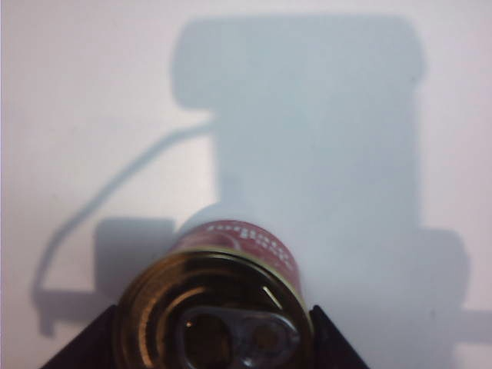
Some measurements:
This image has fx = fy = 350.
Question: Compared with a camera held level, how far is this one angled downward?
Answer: ~81°.

